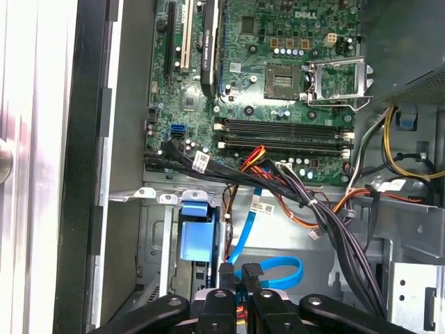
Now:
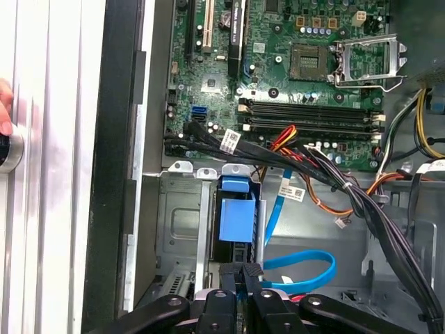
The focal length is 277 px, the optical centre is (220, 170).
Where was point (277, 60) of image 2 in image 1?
[253, 79]
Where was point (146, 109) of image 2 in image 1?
[112, 141]
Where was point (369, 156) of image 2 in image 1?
[340, 171]
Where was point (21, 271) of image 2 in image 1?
[9, 280]
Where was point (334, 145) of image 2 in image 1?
[306, 161]
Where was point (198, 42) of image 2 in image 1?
[177, 63]
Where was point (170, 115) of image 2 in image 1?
[150, 132]
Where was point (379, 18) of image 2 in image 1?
[349, 40]
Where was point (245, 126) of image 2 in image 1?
[220, 144]
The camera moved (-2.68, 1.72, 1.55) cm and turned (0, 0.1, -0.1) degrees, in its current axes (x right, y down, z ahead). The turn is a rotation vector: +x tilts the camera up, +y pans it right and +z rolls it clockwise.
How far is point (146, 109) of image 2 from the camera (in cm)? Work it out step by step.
In image 1: (112, 141)
Lens distortion: small
With the camera's turn undone = (112, 141) rotated by (0, -0.1, 0.1) degrees = (111, 141)
Disparity in x = 111 - 146 = -35 px
Pixels from centre = 111 - 220 = -109 px
Depth = (focal length · move right - pixels from centre · move ahead) / disparity = (277 · (-2.68) - (-109) · 1.55) / (-35) = (-742.36 - (-168.95)) / (-35) = -573.41 / (-35) = 16.4 cm
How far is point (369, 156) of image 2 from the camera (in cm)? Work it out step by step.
In image 1: (340, 171)
Lens distortion: small
With the camera's turn undone = (340, 171) rotated by (0, -0.1, 0.1) degrees = (339, 171)
Disparity in x = 339 - 369 = -30 px
Pixels from centre = 339 - 220 = 119 px
Depth = (focal length · move right - pixels from centre · move ahead) / disparity = (277 · (-2.68) - 119 · 1.55) / (-30) = (-742.36 - 184.45) / (-30) = -926.81 / (-30) = 30.9 cm
